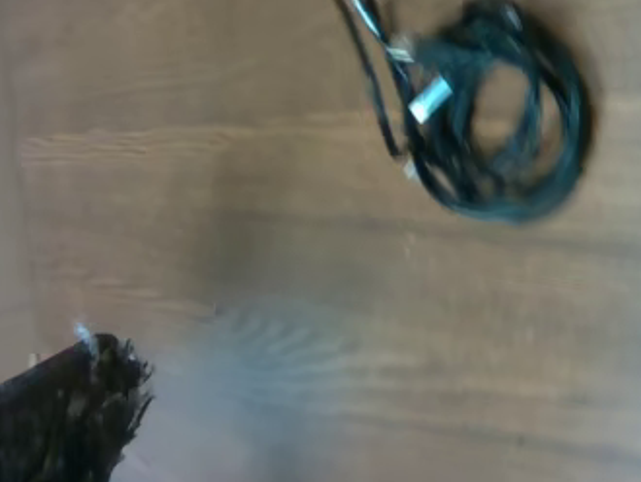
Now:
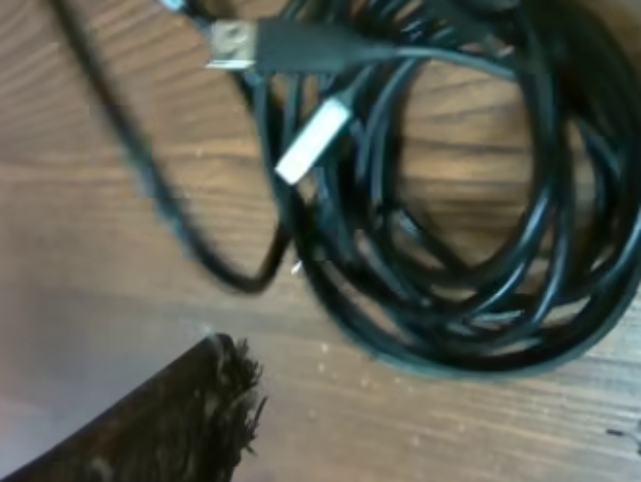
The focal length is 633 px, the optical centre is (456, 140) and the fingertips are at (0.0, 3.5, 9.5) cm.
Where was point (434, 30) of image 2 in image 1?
[492, 44]
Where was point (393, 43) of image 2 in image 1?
[474, 50]
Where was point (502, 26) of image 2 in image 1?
[518, 38]
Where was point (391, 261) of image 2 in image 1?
[457, 156]
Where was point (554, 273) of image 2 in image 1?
[524, 149]
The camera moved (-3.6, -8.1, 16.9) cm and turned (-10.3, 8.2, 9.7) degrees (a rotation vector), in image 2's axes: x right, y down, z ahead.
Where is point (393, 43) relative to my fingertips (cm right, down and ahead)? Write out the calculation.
Match in image 1: (474, 50)
Lens distortion: small
Corrected for the turn = (474, 50) rotated by (10.3, -8.2, -9.7) degrees = (356, -65)
Disparity in y = -65 - 43 = -108 px
Pixels from centre = -65 - 140 = -205 px
Depth = (focal length * move down - pixels from centre * move ahead) / disparity = (633 * (-8.1) - (-205) * 16.9) / (-108) = (-5127.3 - (-3464.5)) / (-108) = -1662.8 / (-108) = 15.4 cm
Right of the camera = (x - centre x) * depth / focal length = (393 - 456) * 15.4 / 633 = -1.5 cm
Down from the camera = (y - centre y) * depth / focal length = (43 - 140) * 15.4 / 633 = -2.4 cm
Offset = (right, down, depth) - fingertips = (-1.5, -2.4, 15.4) - (0.0, 3.5, 9.5) = (-1.5, -5.9, 5.9) cm
Between the fingers? no
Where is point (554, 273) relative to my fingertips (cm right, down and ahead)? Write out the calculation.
Match in image 1: (524, 149)
Lens distortion: small
Corrected for the turn = (524, 149) rotated by (10.3, -8.2, -9.7) degrees = (424, 31)
Disparity in y = 31 - 273 = -242 px
Pixels from centre = 31 - 140 = -109 px
Depth = (focal length * move down - pixels from centre * move ahead) / disparity = (633 * (-8.1) - (-109) * 16.9) / (-242) = (-5127.3 - (-1842.1)) / (-242) = -3285.2 / (-242) = 13.6 cm
Right of the camera = (x - centre x) * depth / focal length = (554 - 456) * 13.6 / 633 = 2.1 cm
Down from the camera = (y - centre y) * depth / focal length = (273 - 140) * 13.6 / 633 = 2.9 cm
Offset = (right, down, depth) - fingertips = (2.1, 2.9, 13.6) - (0.0, 3.5, 9.5) = (2.1, -0.6, 4.1) cm
Between the fingers? no
